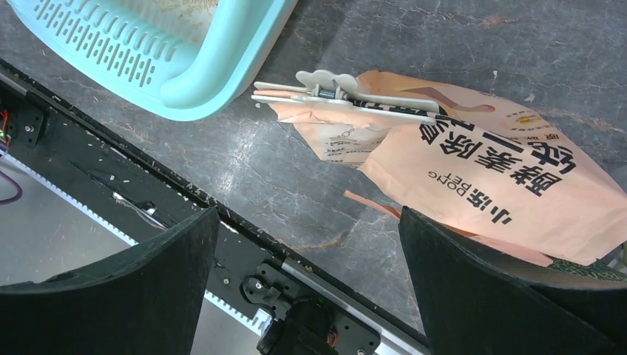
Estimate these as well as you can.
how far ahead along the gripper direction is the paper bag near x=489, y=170 I'd say 6.7 cm.
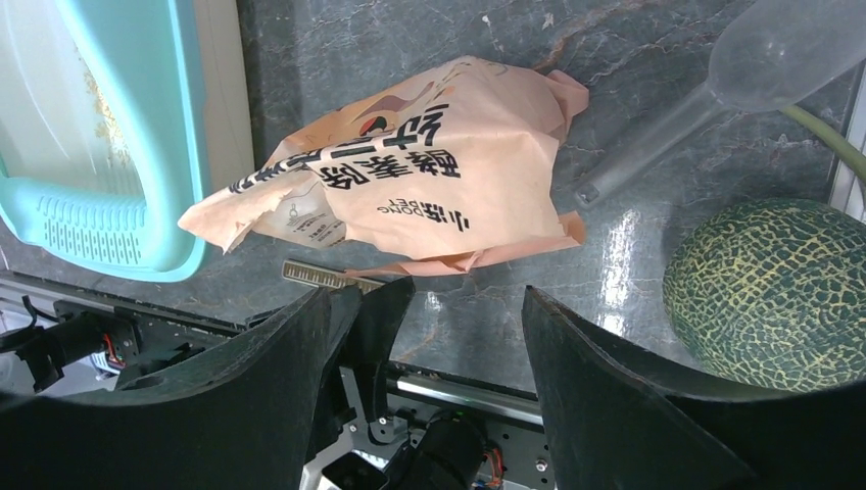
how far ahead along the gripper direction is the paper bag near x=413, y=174 I'd say 8.6 cm.
